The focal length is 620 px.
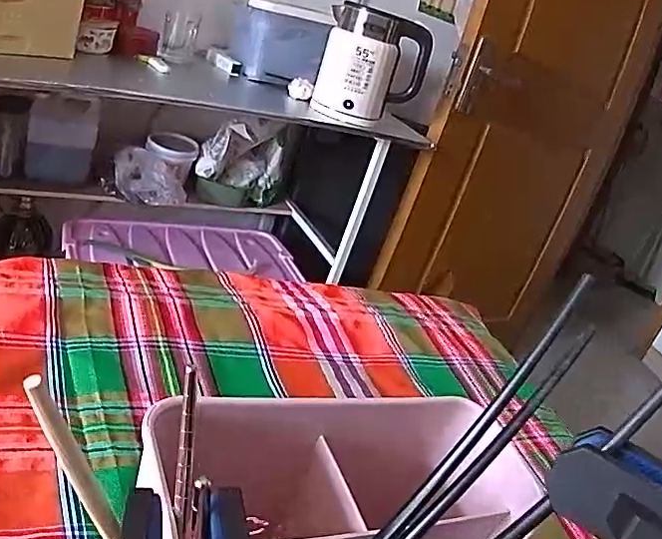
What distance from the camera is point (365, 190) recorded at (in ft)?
4.344

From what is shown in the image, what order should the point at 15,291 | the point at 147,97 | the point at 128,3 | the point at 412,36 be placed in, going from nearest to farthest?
the point at 15,291 < the point at 147,97 < the point at 412,36 < the point at 128,3

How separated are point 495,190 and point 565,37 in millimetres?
447

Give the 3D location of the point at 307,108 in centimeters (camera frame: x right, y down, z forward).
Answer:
(-3.8, -32.7, 122.3)

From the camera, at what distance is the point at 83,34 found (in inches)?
45.07

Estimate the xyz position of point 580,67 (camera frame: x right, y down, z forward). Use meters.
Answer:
(0.686, -0.543, 1.487)

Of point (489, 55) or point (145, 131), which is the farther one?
point (145, 131)

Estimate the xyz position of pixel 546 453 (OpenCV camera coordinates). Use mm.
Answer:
(194, 151, 495)

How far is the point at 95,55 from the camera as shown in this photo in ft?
3.836

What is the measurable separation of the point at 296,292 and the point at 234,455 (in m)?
0.373

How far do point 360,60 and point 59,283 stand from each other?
0.873m

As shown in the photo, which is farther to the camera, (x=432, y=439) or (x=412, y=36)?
(x=412, y=36)

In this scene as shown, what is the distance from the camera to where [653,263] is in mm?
3828

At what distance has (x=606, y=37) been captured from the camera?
4.873 feet

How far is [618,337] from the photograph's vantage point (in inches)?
114.48

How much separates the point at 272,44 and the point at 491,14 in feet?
1.604

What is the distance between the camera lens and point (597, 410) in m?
2.188

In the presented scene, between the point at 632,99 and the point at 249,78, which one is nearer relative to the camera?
the point at 249,78

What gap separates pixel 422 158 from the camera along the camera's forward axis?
4.538ft

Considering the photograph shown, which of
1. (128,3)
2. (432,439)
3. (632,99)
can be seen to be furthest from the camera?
(632,99)

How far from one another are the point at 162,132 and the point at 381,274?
0.647m

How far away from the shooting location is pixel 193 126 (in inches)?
58.96

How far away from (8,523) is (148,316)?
8.43 inches
